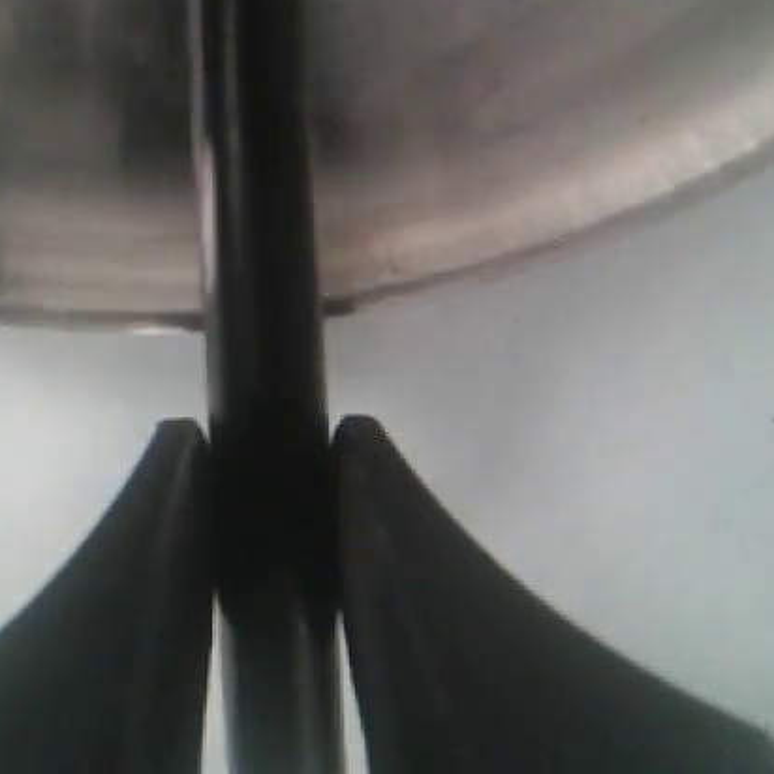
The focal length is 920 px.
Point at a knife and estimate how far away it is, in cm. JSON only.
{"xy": [258, 267], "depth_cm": 11.1}
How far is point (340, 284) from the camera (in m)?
0.136
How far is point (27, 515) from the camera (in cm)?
15.3
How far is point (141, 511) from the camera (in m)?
0.094
